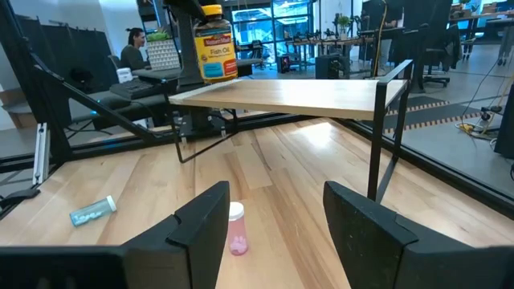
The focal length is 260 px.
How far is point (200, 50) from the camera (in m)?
0.490
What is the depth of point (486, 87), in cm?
368.1
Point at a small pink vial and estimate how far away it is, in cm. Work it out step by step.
Pixel: (234, 229)
Endpoints: (234, 201), (239, 256)
Size in the image = √((239 - 234)² + (256 - 201)²) = 55 px
Physical size ≈ 6.9 cm
Depth = focal length · physical size / size in the image = 260 · 6.9 / 55 = 32.6 cm
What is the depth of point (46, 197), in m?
0.505
